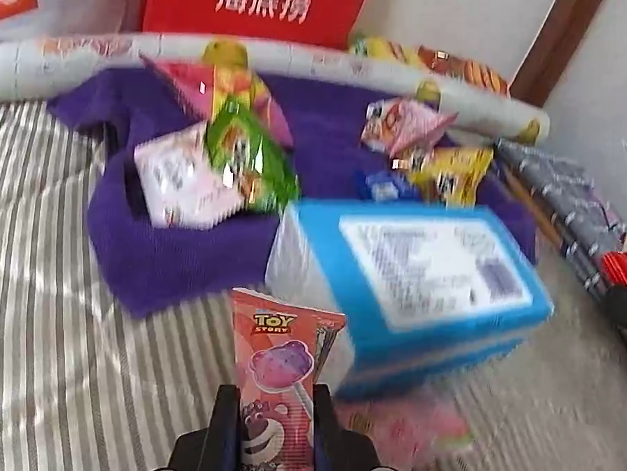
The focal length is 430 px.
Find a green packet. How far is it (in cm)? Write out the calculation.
Location: (245, 155)
Edge pixels: (221, 177), (273, 140)
Size in the image = √((273 − 221)² + (177 − 140)²) = 64 px
True size ≈ 3.8 cm
Distance = focal length × true size ÷ size in the image = 430 × 3.8 ÷ 64 = 25.5 cm
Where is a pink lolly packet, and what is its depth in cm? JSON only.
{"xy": [400, 124], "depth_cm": 35.8}
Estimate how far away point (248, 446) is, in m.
0.103
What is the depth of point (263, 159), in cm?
24.7
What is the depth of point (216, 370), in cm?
20.8
